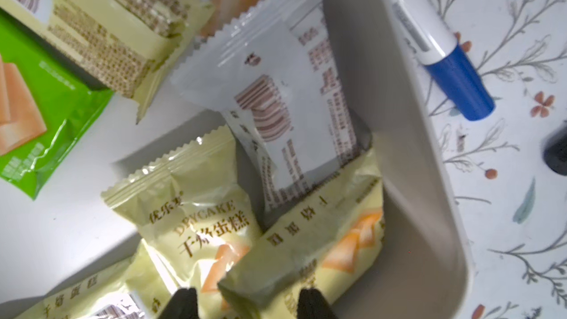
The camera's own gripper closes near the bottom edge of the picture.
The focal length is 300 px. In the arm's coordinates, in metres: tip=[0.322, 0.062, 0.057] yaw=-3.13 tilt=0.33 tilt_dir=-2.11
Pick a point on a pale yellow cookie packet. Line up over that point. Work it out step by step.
Pale yellow cookie packet: pixel (322, 243)
Going straight down, the gripper lands at: (250, 290)
Offset right in the image ≈ 0.026 m
Offset up in the image ≈ 0.012 m
Image right, in the arm's axes = (cos(yaw), sin(yaw)) = (cos(-3.13), sin(-3.13)) = (-1.000, -0.012)
Image up, in the arm's axes = (-sin(yaw), cos(yaw)) = (0.012, -1.000)
Move = offset right · image right + offset up · image up = 0.026 · (-1.000, -0.012) + 0.012 · (0.012, -1.000) = (-0.026, -0.012) m
New position = tip + move = (0.322, 0.062) + (-0.026, -0.012) = (0.296, 0.050) m
Length of the move = √((-0.026)² + (-0.012)²) = 0.029 m
Already lined up (within 0.02 m)? 0.029 ≥ 0.02, so no
